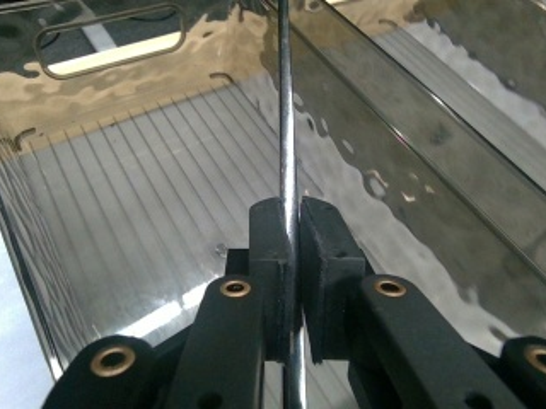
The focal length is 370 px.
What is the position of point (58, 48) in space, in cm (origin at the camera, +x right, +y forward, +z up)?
(-11.5, 19.3, 8.4)

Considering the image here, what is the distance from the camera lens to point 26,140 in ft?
0.697

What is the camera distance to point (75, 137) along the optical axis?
0.726 ft

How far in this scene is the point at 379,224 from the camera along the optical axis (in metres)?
0.198

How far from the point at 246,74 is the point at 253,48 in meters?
0.021

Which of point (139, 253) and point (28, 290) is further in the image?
point (139, 253)

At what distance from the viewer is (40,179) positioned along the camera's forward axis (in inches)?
7.97

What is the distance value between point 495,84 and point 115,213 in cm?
31.7

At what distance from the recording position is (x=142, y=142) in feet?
0.748

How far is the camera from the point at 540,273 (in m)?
0.139

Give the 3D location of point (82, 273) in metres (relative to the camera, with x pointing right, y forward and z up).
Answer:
(-0.096, 0.181, -0.035)

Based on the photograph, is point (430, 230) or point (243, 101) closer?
point (430, 230)

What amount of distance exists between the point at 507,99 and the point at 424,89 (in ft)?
0.575

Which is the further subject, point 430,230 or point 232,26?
point 232,26

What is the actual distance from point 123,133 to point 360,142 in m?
0.145

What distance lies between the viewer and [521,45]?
29.9cm

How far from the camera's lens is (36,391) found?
0.502 ft

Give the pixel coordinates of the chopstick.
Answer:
[285, 128]
